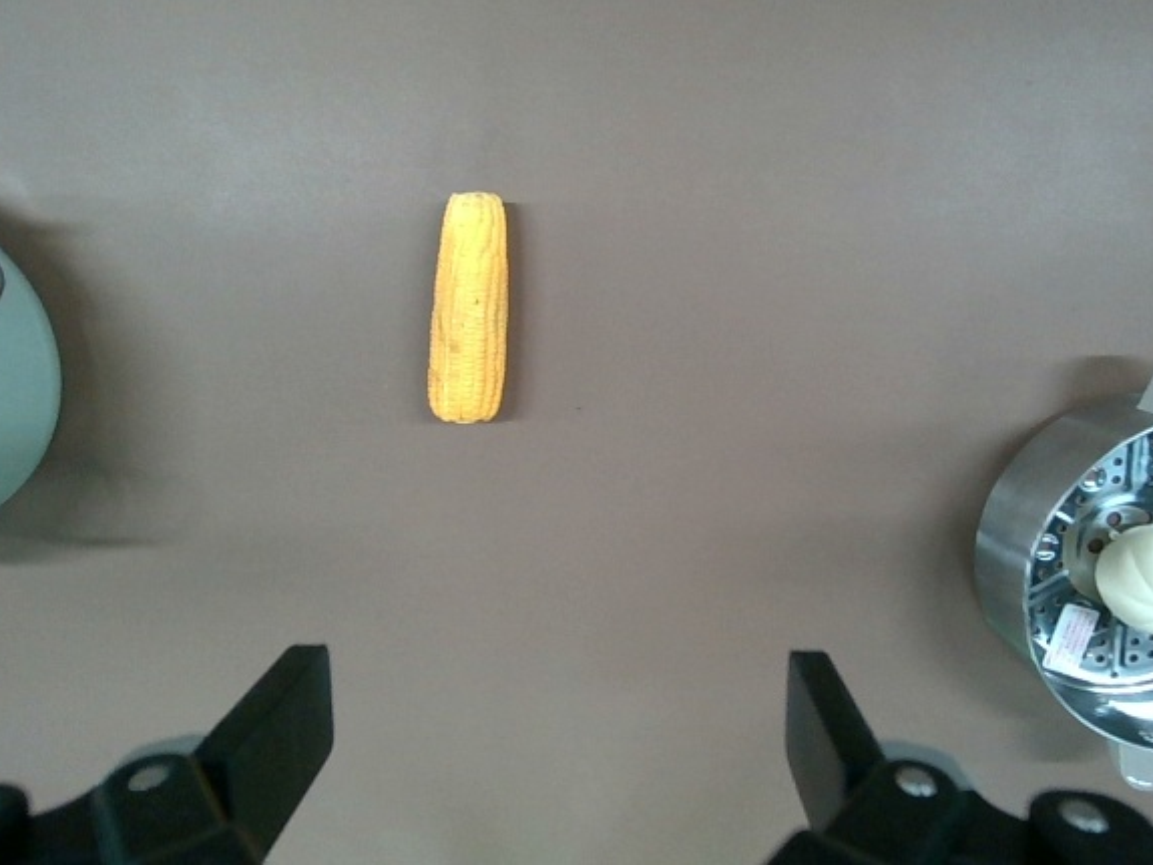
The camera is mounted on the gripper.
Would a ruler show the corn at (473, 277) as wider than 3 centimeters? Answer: yep
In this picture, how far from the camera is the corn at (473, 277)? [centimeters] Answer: Somewhere near 50.7 centimeters.
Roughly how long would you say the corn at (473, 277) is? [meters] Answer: Maybe 0.152 meters.
